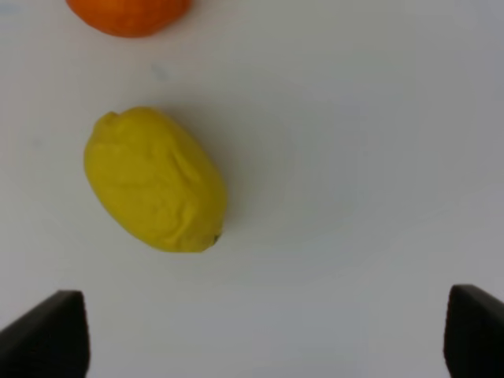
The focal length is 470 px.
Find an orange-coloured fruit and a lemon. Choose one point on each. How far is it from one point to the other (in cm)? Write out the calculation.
Orange-coloured fruit: at (130, 19), depth ≈ 23.5 cm
Lemon: at (150, 172), depth ≈ 22.6 cm
Offset across the image ≈ 7.7 cm
Depth offset = 23.5 - 22.6 = 0.9 cm
Distance = √(offset across the image² + depth offset²) = √(7.7² + 0.9²) = 7.8 cm
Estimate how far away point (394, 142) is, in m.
0.27
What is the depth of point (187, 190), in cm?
22.8
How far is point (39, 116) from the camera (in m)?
0.28
